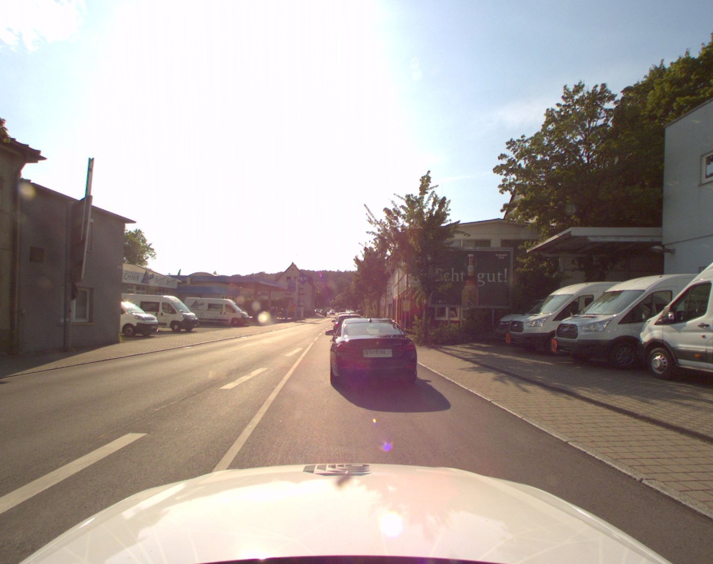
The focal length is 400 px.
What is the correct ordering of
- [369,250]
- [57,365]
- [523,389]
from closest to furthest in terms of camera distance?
[523,389] → [57,365] → [369,250]

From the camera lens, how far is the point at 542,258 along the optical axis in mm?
21001

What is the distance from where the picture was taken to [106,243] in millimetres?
16725

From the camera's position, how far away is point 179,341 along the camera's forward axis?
19.3m

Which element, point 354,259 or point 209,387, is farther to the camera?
point 354,259

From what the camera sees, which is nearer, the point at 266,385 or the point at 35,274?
the point at 266,385

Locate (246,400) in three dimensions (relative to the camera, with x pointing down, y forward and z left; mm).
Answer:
(2014, 6710, 1915)

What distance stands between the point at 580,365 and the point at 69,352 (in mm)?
16060

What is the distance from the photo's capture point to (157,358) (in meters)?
12.9

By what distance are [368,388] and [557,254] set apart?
49.0 ft

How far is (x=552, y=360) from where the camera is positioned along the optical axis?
1192cm

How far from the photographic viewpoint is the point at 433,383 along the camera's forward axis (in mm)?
8307

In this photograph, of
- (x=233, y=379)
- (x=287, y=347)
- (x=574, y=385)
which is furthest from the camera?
(x=287, y=347)

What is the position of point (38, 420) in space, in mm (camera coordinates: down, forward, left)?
(1945, 5339, 4530)

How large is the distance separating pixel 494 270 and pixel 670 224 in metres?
6.40

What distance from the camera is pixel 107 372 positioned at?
9.83 metres

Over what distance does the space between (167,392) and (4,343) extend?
8.70m

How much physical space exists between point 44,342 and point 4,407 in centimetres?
899

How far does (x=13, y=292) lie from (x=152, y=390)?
28.2ft

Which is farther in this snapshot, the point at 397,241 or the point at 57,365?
the point at 397,241

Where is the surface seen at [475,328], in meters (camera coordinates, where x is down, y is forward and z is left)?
(2.19, 19.29, -5.52)

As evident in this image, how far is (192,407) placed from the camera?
20.4ft

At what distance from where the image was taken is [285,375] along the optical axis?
9.50 m
